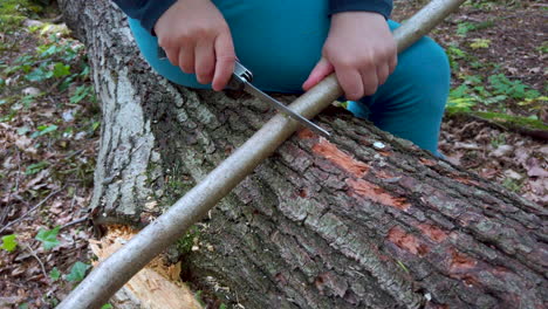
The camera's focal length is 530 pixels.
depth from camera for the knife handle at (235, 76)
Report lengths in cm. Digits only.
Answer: 46.5
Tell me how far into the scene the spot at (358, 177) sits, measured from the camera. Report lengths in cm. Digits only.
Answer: 45.7
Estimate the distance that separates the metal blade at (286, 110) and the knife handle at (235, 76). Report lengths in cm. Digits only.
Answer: 5.4
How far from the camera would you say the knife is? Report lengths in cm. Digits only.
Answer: 46.8
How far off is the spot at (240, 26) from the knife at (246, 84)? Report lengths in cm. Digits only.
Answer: 5.7
